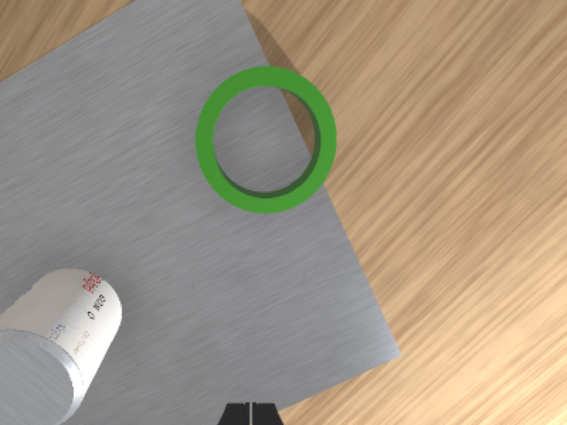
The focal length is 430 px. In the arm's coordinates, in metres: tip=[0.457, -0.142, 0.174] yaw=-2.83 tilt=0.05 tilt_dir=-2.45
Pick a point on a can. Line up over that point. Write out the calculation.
Can: at (41, 352)
Spot straight below the gripper: (240, 231)
Offset right in the picture: about -0.117 m
Offset up in the picture: about -0.041 m
Picture right, in the arm's axes = (cos(yaw), sin(yaw)) = (cos(-2.83), sin(-2.83)) = (-0.952, -0.307)
Picture up, in the arm's axes = (-sin(yaw), cos(yaw)) = (0.307, -0.952)
Move = offset right * picture right + offset up * picture up = -0.117 * (-0.952, -0.307) + (-0.041) * (0.307, -0.952) = (0.099, 0.075) m
Goal = tip + move = (0.457, -0.142) + (0.099, 0.075) = (0.556, -0.067) m
Distance to move = sqrt(0.099^2 + 0.075^2) = 0.124 m
Lined up already (within 0.02 m)? 0.124 >= 0.02, so no
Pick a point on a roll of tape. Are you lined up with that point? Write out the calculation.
Roll of tape: at (319, 150)
Spot straight below the gripper: (240, 231)
Offset right in the picture: about 0.056 m
Offset up in the picture: about 0.066 m
Picture right, in the arm's axes = (cos(yaw), sin(yaw)) = (cos(-2.83), sin(-2.83)) = (-0.952, -0.307)
Picture up, in the arm's axes = (-sin(yaw), cos(yaw)) = (0.307, -0.952)
Move = offset right * picture right + offset up * picture up = 0.056 * (-0.952, -0.307) + 0.066 * (0.307, -0.952) = (-0.033, -0.080) m
Goal = tip + move = (0.457, -0.142) + (-0.033, -0.080) = (0.424, -0.222) m
Distance to move = sqrt((-0.033)^2 + (-0.080)^2) = 0.087 m
Lined up (within 0.02 m)? 0.087 >= 0.02, so no
